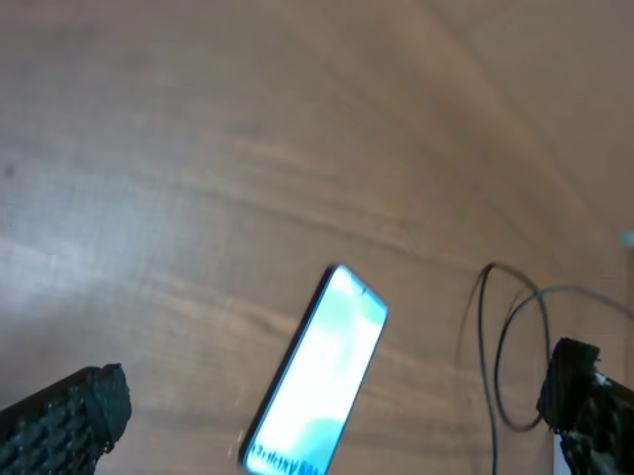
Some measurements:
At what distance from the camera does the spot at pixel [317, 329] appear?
about 31.9 cm
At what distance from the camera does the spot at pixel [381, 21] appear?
about 41.2 cm
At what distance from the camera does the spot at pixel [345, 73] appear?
about 37.3 cm
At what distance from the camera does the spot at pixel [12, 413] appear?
about 6.9 cm
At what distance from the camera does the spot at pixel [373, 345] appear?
about 35.6 cm
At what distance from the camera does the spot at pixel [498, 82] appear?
about 56.8 cm
